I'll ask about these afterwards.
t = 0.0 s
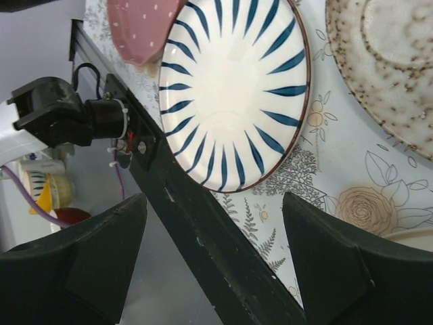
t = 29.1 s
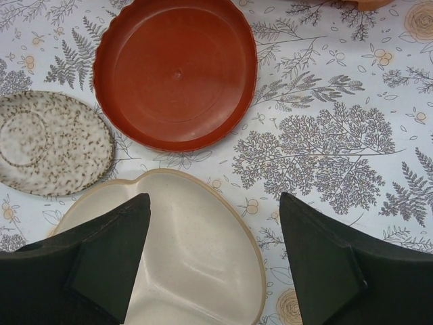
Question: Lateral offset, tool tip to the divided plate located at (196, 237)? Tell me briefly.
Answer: Estimate: 1.8 centimeters to the left.

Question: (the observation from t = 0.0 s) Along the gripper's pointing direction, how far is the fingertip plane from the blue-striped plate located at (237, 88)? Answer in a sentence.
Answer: I'd say 13.7 centimeters.

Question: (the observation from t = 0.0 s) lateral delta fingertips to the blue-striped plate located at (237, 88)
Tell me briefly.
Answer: 2.0 centimeters to the right, roughly.

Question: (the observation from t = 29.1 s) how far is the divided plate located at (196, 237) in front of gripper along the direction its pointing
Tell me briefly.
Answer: 3.1 centimeters ahead.

